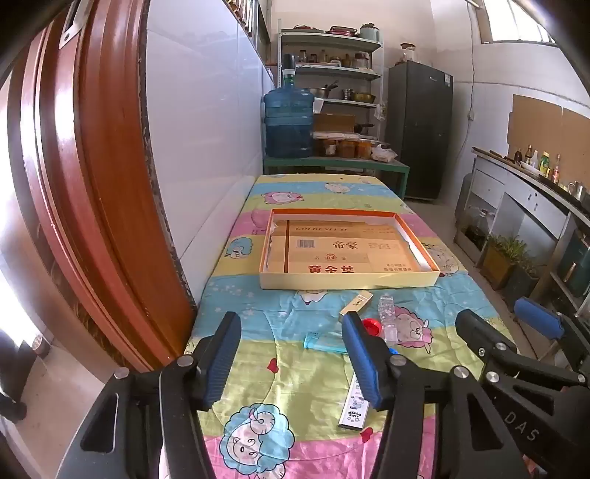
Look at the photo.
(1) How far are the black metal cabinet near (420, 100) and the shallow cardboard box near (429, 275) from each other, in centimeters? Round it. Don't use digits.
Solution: two hundred twelve centimetres
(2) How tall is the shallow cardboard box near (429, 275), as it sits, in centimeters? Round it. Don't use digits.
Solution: three centimetres
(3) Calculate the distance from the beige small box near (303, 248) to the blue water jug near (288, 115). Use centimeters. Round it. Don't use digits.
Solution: ninety-one centimetres
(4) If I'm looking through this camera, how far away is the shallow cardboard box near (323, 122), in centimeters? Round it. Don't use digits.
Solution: one hundred ten centimetres
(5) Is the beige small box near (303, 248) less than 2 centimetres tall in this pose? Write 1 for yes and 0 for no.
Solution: 0
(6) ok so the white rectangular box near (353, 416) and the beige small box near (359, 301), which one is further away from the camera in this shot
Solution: the beige small box
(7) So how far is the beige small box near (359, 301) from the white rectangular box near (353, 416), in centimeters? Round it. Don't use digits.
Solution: sixteen centimetres
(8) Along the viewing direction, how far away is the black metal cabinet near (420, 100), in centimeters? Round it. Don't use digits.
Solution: one hundred forty-eight centimetres
